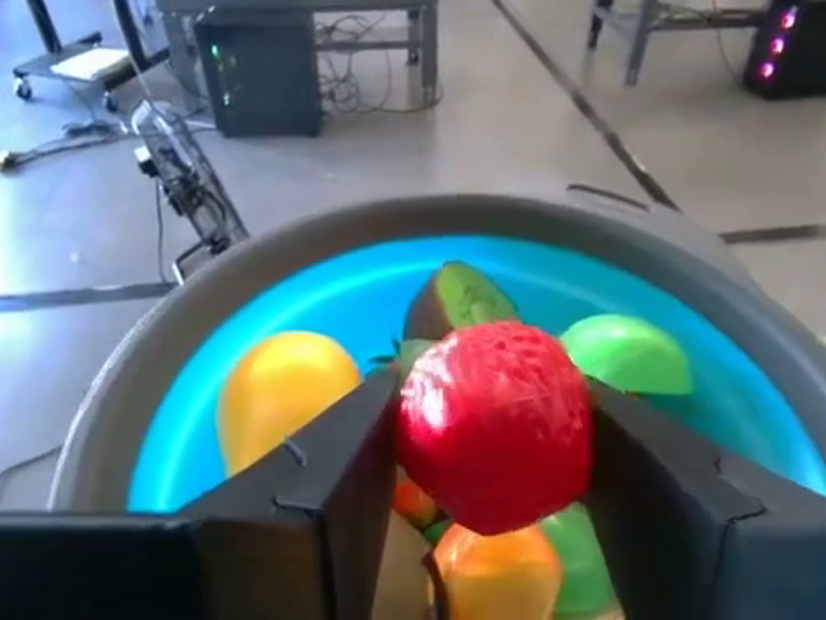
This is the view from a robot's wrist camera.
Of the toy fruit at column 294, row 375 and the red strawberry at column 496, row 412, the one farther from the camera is the toy fruit.
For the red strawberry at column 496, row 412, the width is 3.1 cm.
